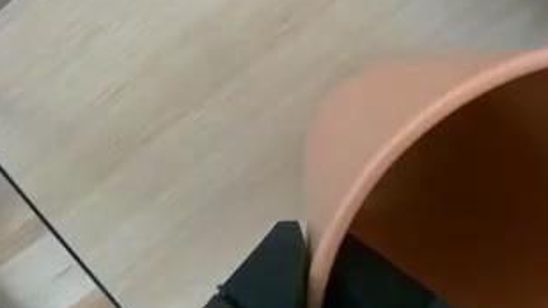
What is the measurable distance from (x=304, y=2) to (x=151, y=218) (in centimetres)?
9.9

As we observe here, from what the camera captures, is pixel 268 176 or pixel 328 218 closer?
pixel 328 218

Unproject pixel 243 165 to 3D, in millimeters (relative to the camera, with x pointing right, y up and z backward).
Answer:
(-12, -4, -217)

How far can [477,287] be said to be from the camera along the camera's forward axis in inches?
5.85

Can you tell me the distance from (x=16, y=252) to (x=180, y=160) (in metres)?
0.100

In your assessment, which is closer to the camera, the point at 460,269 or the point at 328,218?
the point at 328,218

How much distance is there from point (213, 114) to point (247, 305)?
0.488 feet

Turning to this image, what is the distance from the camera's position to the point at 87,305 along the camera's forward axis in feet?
0.859

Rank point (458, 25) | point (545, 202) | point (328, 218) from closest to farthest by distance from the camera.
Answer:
point (328, 218)
point (545, 202)
point (458, 25)

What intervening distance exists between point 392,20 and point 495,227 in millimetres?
87

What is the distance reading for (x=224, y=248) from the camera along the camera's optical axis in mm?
221

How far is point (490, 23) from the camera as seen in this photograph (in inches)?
8.18

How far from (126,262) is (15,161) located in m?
0.059

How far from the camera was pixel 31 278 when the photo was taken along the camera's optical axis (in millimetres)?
259

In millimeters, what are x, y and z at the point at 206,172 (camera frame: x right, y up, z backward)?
(-26, -7, -218)

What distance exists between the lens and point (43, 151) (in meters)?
0.218

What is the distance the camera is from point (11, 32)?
21.2cm

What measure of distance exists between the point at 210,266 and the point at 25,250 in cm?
9.5

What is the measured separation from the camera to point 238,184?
218 millimetres

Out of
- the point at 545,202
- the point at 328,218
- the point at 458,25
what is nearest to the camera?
the point at 328,218

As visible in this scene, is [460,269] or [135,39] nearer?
[460,269]

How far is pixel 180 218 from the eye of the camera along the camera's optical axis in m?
0.220

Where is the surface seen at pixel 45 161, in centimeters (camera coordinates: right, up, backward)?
(-8.9, -0.3, -21.9)
